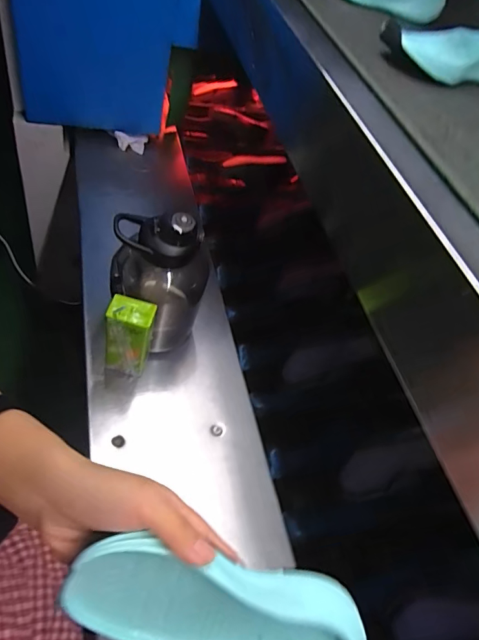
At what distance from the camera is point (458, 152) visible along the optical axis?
0.385 m

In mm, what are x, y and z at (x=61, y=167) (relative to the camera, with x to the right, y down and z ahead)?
(-435, -368, 1012)

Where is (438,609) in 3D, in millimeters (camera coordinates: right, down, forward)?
(256, 376, 563)

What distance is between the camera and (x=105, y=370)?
2.029ft

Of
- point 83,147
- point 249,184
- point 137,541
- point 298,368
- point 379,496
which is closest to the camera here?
point 137,541

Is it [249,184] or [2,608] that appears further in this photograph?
[249,184]

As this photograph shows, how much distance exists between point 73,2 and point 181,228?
77.0 cm

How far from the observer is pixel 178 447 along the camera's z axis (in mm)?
592

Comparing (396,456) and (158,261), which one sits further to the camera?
(396,456)

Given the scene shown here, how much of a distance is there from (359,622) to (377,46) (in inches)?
21.81

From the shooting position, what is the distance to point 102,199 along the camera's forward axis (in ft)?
2.822

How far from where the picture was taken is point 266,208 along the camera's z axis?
1.039 m

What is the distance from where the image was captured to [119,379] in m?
0.626

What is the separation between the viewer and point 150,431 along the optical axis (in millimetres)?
598

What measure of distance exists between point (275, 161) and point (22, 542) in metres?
0.988

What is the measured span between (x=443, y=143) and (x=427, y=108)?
0.068 meters

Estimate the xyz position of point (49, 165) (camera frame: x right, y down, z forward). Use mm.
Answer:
(-461, -372, 1005)

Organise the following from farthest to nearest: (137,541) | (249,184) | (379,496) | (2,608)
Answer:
(249,184) > (379,496) > (2,608) > (137,541)

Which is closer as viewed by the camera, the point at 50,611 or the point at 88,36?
the point at 50,611

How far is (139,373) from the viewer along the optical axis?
63.2 centimetres

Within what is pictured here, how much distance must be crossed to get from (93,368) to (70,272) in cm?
88.0

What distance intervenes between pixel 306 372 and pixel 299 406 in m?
0.069

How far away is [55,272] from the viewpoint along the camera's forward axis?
139.7 centimetres
